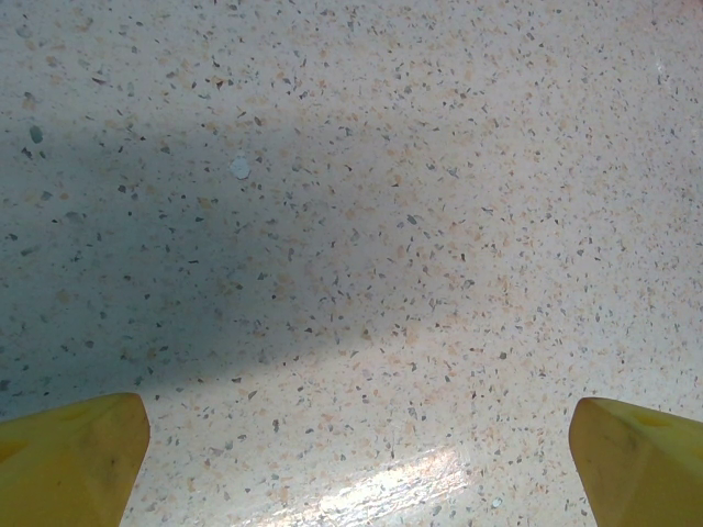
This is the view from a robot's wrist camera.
Question: Is the gap between the camera and the spot at pixel 187,290 smaller than 80 mm?
[a] No [b] Yes
Answer: a

Question: Give me the range from the camera to the spot at pixel 366,243.
[a] 172 mm [b] 328 mm
Answer: a

Question: Depth reading at the spot at pixel 19,499?
[a] 62 mm [b] 89 mm
Answer: a

Question: What distance is the spot at pixel 431,384 from the camera at?
[a] 176 mm [b] 113 mm
Answer: a

Question: Give me the range from the camera to the spot at pixel 13,360.
[a] 126 mm [b] 88 mm
Answer: a

